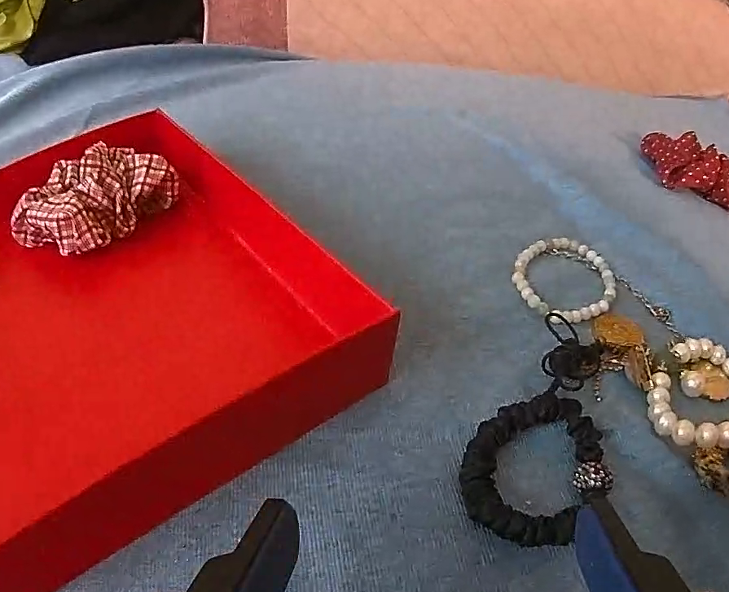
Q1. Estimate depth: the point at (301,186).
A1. 11.1 in

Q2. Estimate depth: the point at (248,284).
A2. 8.4 in

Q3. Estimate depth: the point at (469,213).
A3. 10.6 in

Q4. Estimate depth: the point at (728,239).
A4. 11.2 in

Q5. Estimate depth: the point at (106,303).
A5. 7.9 in

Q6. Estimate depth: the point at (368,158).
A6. 12.3 in

